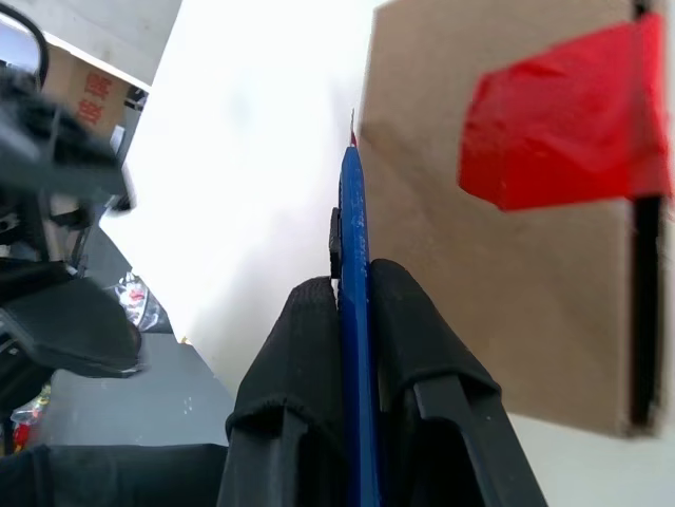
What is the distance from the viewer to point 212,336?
0.344 meters

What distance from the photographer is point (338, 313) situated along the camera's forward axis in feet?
0.249

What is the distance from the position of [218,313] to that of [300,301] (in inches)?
11.17

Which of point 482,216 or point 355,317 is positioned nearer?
point 355,317

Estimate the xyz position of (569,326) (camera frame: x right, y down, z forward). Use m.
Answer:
(0.054, 0.017, 0.091)

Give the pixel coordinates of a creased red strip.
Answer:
[558,123]

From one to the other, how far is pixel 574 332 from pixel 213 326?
30.0 cm

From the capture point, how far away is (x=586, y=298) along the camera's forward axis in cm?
9.0

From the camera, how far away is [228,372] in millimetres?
314

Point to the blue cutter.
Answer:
[352, 317]

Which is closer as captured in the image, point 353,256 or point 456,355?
point 456,355

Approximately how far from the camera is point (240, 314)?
32.2 centimetres

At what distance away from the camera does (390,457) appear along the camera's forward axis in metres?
0.062

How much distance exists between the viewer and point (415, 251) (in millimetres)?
121

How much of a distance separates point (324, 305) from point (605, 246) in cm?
6.4

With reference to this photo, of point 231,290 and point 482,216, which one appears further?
point 231,290

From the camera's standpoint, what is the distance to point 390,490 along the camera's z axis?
0.063 m

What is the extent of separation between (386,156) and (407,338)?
0.277ft

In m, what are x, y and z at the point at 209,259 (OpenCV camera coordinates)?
(-0.107, 0.009, 0.374)
